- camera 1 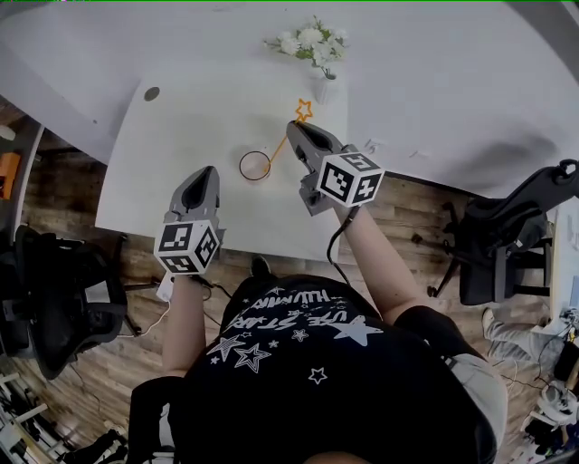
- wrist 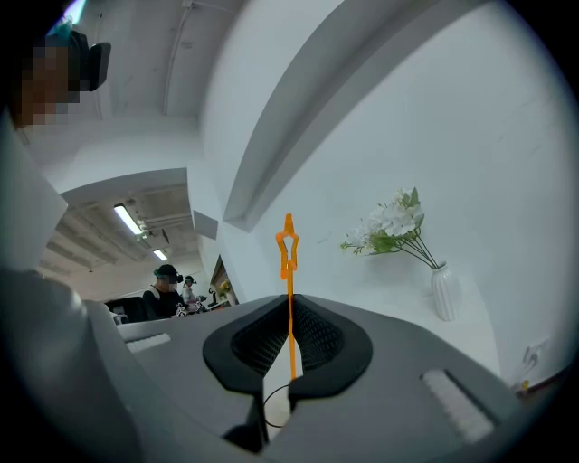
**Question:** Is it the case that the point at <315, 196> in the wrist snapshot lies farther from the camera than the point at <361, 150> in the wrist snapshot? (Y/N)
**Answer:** Y

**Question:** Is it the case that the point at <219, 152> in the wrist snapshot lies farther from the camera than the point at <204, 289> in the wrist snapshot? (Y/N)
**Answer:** N

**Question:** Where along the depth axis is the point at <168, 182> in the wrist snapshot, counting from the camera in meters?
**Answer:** 1.041

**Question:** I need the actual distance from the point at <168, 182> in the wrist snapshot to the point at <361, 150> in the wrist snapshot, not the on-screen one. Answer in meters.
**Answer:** 1.585

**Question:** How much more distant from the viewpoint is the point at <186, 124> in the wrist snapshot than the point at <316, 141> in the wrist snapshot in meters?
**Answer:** 0.762

